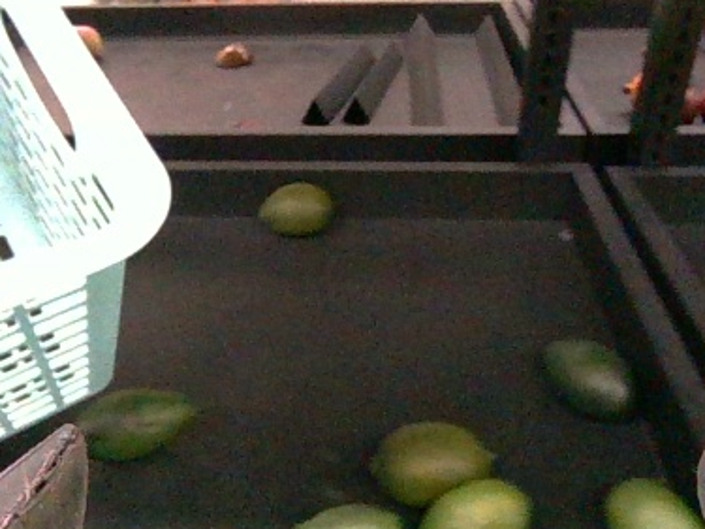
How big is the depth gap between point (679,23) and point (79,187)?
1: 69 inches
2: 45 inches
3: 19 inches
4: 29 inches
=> 3: 19 inches
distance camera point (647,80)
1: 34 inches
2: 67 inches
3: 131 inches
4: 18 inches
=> 1: 34 inches
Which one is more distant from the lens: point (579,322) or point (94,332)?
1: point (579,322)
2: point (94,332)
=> 1: point (579,322)
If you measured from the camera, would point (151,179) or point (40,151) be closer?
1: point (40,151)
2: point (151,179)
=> 2: point (151,179)
